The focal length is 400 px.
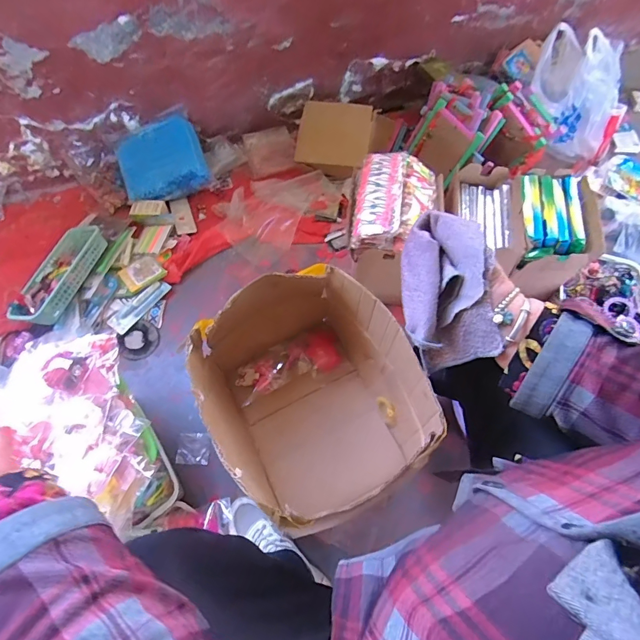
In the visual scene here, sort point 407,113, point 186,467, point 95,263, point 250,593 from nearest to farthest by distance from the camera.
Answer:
point 250,593, point 186,467, point 95,263, point 407,113

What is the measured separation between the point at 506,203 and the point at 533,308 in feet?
1.941

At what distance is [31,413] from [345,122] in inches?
40.46

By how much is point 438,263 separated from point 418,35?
3.894 feet

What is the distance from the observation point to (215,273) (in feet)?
3.484

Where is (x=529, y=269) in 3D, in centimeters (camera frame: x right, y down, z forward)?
(44.4, -10.8, 83.8)

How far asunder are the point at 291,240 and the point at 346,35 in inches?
24.87

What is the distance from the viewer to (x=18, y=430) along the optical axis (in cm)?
51.8

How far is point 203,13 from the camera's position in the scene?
93.7 cm

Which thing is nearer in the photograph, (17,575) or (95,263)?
(17,575)

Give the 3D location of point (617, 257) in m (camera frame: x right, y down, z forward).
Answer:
(0.708, -0.148, 0.943)

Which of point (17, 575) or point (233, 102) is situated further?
point (233, 102)

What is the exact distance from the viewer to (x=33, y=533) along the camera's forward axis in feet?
0.869

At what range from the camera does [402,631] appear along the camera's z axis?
0.758 ft

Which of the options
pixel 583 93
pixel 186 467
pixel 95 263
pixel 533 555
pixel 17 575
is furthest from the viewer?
pixel 583 93

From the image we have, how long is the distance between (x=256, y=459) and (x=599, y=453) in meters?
0.603

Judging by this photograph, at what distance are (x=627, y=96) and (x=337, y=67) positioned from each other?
3.387ft

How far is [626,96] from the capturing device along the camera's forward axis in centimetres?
137.8

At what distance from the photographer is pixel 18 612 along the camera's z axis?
9.44 inches

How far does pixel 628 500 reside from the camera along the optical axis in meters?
0.226

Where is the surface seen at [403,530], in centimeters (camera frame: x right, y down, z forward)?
(15.7, 39.7, 74.5)

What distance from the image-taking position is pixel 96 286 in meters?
0.956

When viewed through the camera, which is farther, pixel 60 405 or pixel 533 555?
pixel 60 405
